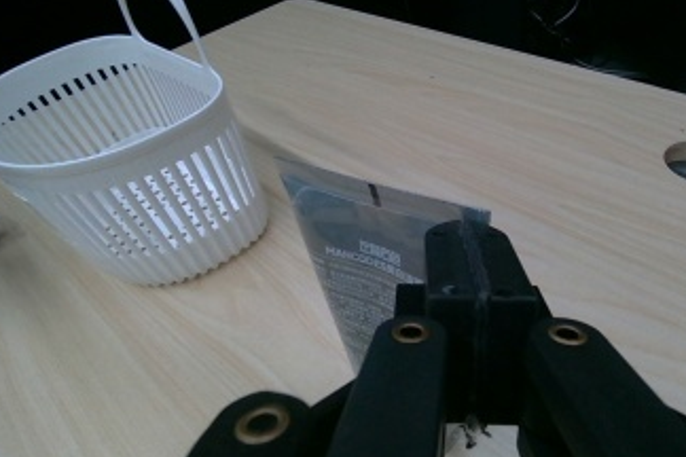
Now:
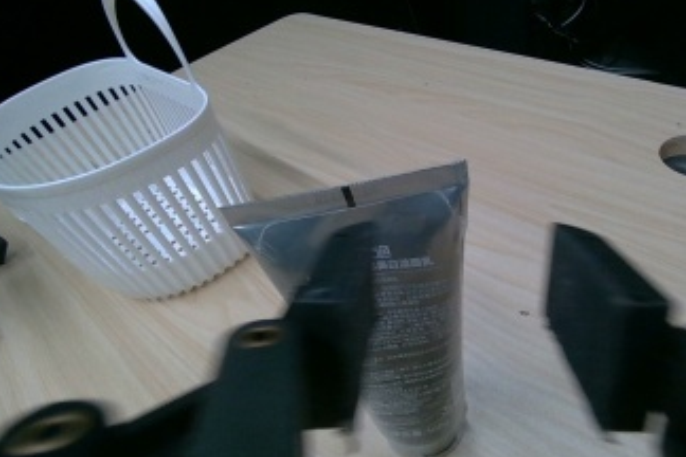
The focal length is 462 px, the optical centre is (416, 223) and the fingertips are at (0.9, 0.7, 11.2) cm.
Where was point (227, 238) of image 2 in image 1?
[235, 225]
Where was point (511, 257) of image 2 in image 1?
[522, 254]
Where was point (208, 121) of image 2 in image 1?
[223, 107]
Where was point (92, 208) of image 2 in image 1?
[100, 190]
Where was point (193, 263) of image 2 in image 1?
[199, 250]
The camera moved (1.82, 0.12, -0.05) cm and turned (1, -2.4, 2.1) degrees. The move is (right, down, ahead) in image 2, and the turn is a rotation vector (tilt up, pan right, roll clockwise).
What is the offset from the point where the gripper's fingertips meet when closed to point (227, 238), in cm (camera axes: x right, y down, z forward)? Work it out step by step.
In image 1: (235, 225)
Lens distortion: small
With the camera's turn undone = (235, 225) rotated by (-1, 2.4, -2.1) degrees = (257, 239)
Disparity in x = 257 - 227 = 30 px
Pixels from centre = 257 - 416 = -159 px
Depth = (focal length · move right - pixels from centre · move ahead) / disparity = (462 · 1.82 - (-159) · (-0.05)) / 30 = (840.84 - 7.95) / 30 = 832.89 / 30 = 27.8 cm
Right of the camera = (x - centre x) · depth / focal length = (227 - 416) · 27.8 / 462 = -11.4 cm
Down from the camera = (y - centre y) · depth / focal length = (238 - 223) · 27.8 / 462 = 0.9 cm
From the fingertips = (right, down, depth) - fingertips = (-11.4, 0.9, 27.8) - (0.9, 0.7, 11.2) = (-12.3, 0.2, 16.6) cm
Between the fingers? no
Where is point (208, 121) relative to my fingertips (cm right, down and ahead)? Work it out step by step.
In image 1: (223, 107)
Lens distortion: small
With the camera's turn undone = (223, 107) rotated by (-1, 2.4, -2.1) degrees = (242, 124)
Disparity in x = 242 - 208 = 34 px
Pixels from centre = 242 - 416 = -174 px
Depth = (focal length · move right - pixels from centre · move ahead) / disparity = (462 · 1.82 - (-174) · (-0.05)) / 34 = (840.84 - 8.7) / 34 = 832.14 / 34 = 24.5 cm
Right of the camera = (x - centre x) · depth / focal length = (208 - 416) · 24.5 / 462 = -11.0 cm
Down from the camera = (y - centre y) · depth / focal length = (121 - 223) · 24.5 / 462 = -5.4 cm
From the fingertips = (right, down, depth) - fingertips = (-11.0, -5.4, 24.5) - (0.9, 0.7, 11.2) = (-11.9, -6.1, 13.3) cm
Between the fingers? no
